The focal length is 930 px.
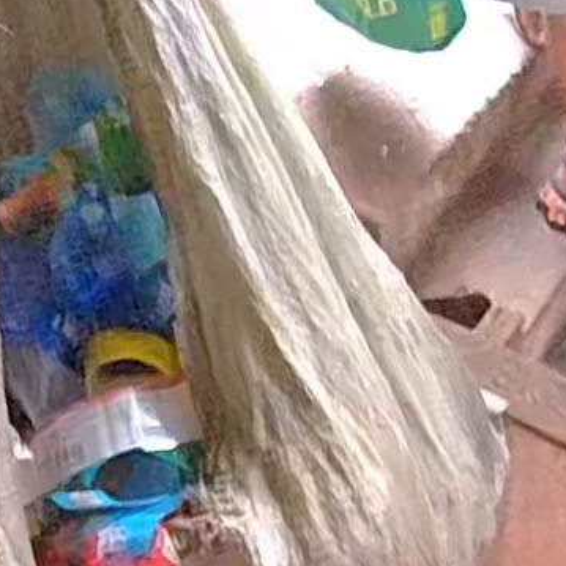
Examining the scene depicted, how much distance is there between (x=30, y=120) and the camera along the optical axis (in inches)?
35.04

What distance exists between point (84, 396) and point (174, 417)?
0.223 ft

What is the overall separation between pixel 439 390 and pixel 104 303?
1.181 feet

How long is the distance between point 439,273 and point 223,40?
39.20 inches

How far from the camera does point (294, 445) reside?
613mm

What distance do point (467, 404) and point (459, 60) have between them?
41.08 inches

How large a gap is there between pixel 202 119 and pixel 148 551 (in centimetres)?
28.3

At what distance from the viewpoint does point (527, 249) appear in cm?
172.9

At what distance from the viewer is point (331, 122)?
167.6 cm

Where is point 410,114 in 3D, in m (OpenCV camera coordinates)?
(0.232, -0.307, 1.680)

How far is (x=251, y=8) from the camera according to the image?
7.232 feet

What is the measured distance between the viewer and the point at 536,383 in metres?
1.27

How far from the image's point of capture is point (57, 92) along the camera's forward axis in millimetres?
883

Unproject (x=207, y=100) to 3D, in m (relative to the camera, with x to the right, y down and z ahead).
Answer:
(-0.053, -0.128, 0.644)

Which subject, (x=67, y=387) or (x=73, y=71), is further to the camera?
(x=73, y=71)

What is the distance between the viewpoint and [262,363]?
0.62m

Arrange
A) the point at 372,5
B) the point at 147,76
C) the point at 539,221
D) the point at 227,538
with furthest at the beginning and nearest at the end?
1. the point at 539,221
2. the point at 372,5
3. the point at 147,76
4. the point at 227,538

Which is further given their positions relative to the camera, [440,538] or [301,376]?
[440,538]

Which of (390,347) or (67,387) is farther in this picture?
(390,347)

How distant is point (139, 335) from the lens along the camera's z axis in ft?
2.25

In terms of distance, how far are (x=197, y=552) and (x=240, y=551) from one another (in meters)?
0.03

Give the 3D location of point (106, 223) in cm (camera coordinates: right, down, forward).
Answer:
(-13.4, -4.6, 70.7)

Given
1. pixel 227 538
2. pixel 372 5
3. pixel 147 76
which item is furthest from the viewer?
pixel 372 5
